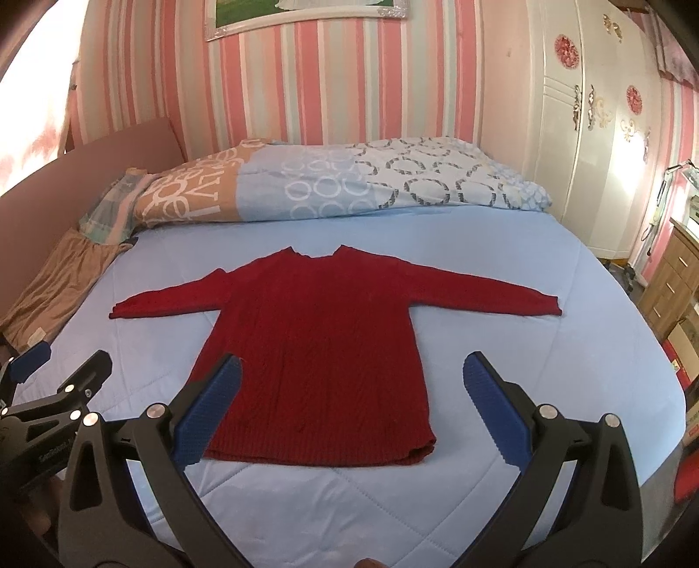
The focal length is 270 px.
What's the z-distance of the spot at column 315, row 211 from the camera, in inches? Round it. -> around 36 in
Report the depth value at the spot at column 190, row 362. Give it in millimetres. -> around 447 mm
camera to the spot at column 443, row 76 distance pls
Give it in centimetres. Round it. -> around 133 cm
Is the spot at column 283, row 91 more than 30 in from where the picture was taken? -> yep
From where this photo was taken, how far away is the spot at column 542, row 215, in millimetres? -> around 915 mm
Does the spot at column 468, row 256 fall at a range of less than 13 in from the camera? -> nope
